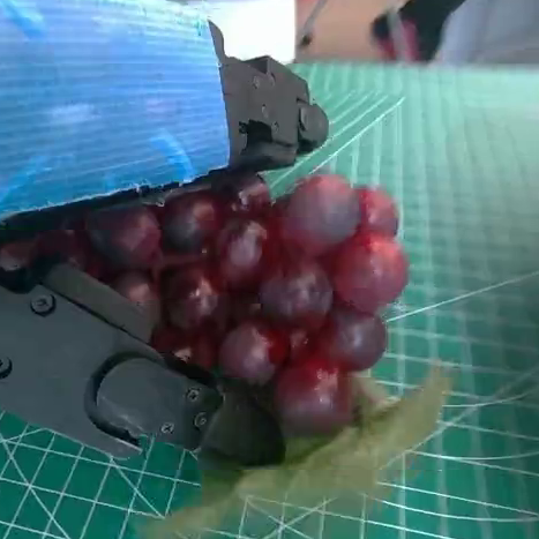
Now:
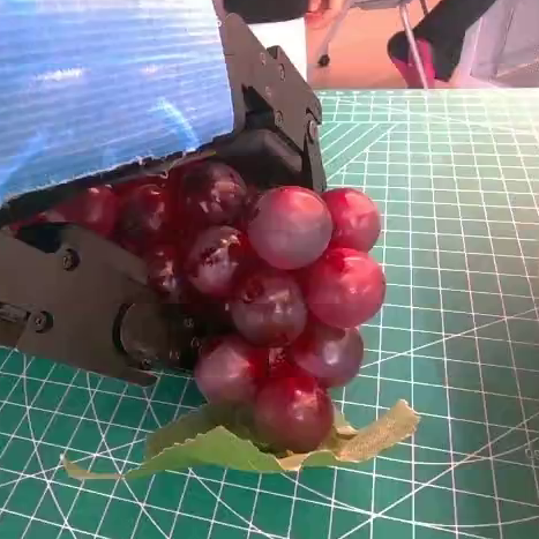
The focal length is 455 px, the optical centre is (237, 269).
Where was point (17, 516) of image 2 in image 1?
[61, 459]
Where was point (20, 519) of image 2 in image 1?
[63, 462]
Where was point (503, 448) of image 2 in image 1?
[519, 392]
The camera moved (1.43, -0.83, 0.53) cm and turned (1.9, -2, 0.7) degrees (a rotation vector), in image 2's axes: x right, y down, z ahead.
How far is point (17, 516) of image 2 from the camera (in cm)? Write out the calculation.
Same point in image 1: (61, 459)
Lens distortion: small
Corrected for the turn = (61, 459) rotated by (-1.9, 2, -0.7) degrees = (79, 476)
Shift in x = 79 - 17 = 62 px
Pixels from centre = 79 - 237 = -158 px
Depth = (focal length × move right - pixels from centre × move ahead) / shift = (455 × 1.43 - (-158) × 0.53) / 62 = (650.65 - (-83.74)) / 62 = 734.39 / 62 = 11.8 cm
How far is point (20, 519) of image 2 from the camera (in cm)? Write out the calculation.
Same point in image 1: (63, 462)
Lens distortion: small
Corrected for the turn = (63, 462) rotated by (-1.9, 2, -0.7) degrees = (81, 480)
Shift in x = 81 - 20 = 61 px
Pixels from centre = 81 - 237 = -156 px
Depth = (focal length × move right - pixels from centre × move ahead) / shift = (455 × 1.43 - (-156) × 0.53) / 61 = (650.65 - (-82.68)) / 61 = 733.33 / 61 = 12.0 cm
